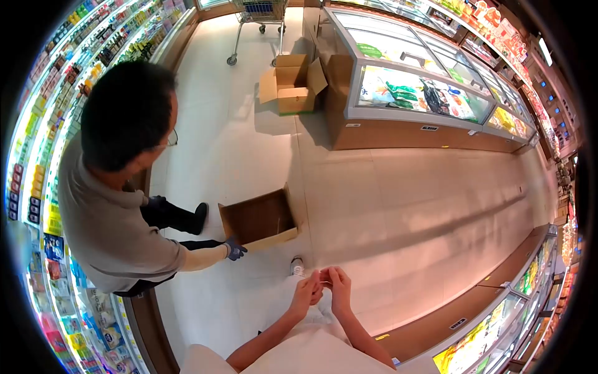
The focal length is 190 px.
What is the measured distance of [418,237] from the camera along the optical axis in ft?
4.38

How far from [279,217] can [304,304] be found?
97.9cm

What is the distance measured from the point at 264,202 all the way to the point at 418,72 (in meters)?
1.25

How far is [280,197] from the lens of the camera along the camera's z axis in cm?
127.1

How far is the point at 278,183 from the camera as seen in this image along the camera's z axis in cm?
137.8

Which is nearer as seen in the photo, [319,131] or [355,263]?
[355,263]

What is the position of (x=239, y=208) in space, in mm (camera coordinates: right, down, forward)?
(-354, 102, 1121)

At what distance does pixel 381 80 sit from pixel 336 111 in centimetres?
41.4

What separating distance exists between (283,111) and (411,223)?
4.573 feet

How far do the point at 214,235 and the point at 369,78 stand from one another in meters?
1.52

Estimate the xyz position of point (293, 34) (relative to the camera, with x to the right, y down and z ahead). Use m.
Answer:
(-0.057, -2.109, 1.936)

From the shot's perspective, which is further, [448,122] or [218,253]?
[448,122]

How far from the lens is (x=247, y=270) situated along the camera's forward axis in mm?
1206

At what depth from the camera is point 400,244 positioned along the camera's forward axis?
130.8cm

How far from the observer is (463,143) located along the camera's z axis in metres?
1.34

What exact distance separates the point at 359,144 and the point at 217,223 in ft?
4.03

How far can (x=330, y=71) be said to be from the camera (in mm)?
1365

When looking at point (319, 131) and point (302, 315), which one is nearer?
point (302, 315)

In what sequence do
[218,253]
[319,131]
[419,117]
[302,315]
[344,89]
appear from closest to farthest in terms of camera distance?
[302,315] → [218,253] → [419,117] → [344,89] → [319,131]

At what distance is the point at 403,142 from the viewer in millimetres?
1461

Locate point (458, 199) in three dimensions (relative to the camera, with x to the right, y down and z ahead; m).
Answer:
(1.567, 0.078, 1.382)

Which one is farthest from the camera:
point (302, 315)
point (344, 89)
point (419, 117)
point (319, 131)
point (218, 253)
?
point (319, 131)

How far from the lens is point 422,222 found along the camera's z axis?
1.36 m
